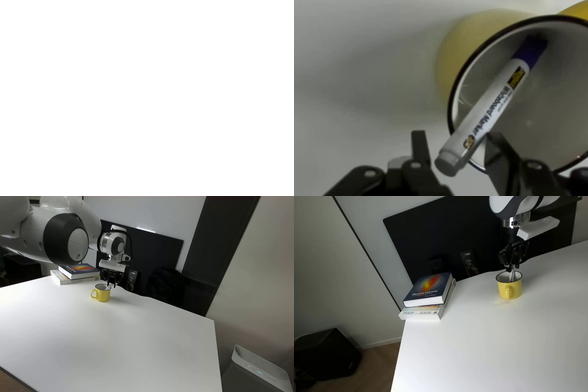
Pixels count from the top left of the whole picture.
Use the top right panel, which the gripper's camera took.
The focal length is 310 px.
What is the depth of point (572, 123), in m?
0.184
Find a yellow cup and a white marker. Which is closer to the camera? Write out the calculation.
Yellow cup: pixel (462, 44), depth ≈ 20.5 cm
White marker: pixel (491, 104), depth ≈ 16.6 cm
Compare the depths: 16.6 < 20.5
Closer to the camera: white marker
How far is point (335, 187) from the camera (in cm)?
12.0
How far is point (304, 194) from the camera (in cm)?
10.7
